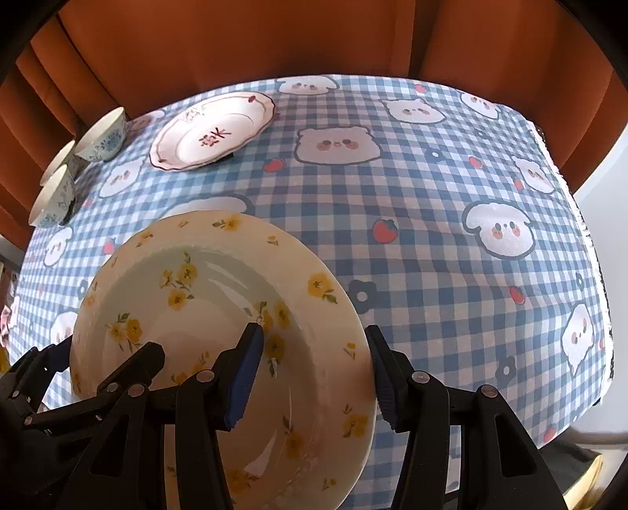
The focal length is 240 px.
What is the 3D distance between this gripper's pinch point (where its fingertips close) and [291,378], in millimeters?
32

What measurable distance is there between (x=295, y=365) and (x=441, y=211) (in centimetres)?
20.9

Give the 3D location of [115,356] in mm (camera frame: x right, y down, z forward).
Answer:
(-130, 58, 113)

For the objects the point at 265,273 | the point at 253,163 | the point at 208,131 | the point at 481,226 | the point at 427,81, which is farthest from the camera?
the point at 427,81

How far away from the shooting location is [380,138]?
0.264 m

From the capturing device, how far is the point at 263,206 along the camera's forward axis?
227 millimetres

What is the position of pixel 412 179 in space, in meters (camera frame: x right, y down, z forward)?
(0.109, -0.098, 0.235)

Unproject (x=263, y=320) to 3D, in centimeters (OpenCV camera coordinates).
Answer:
(-2.5, 2.6, 11.9)

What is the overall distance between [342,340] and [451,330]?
0.432 feet

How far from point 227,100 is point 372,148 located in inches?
8.97

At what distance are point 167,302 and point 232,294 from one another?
0.048 meters

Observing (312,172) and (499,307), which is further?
(312,172)

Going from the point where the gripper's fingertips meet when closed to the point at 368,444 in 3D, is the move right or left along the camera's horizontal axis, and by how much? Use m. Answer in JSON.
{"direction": "right", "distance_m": 0.021}

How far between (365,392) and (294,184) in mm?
207

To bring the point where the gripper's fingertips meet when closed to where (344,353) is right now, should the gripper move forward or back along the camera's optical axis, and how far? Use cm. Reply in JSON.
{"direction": "back", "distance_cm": 3.6}

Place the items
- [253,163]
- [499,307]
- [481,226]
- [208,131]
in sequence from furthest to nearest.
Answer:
[208,131] → [253,163] → [481,226] → [499,307]

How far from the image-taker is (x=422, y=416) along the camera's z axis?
0.179 ft

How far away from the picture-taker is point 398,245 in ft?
0.671

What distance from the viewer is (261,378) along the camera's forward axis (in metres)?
0.111

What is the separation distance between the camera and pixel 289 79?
32.9 centimetres

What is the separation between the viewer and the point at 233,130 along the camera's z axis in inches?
10.82

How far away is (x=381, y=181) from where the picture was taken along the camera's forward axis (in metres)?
0.235

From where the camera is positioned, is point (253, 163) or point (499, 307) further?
point (253, 163)

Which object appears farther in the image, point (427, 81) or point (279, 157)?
point (427, 81)

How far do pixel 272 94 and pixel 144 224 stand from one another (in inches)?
11.36

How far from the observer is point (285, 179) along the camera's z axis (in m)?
0.241

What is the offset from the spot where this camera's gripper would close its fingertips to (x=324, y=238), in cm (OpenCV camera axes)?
(1.0, -6.3, 8.1)
